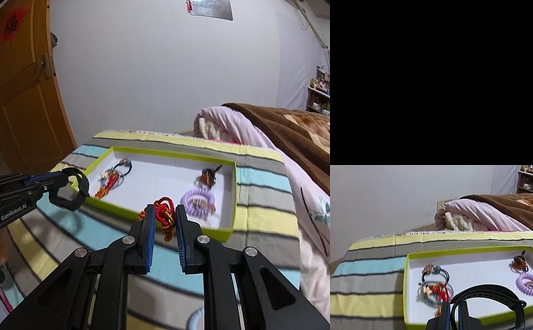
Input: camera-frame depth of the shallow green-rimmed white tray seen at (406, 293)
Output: 21.6 cm
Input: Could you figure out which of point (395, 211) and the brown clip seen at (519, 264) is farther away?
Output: point (395, 211)
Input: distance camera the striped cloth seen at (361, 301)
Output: 23.4 cm
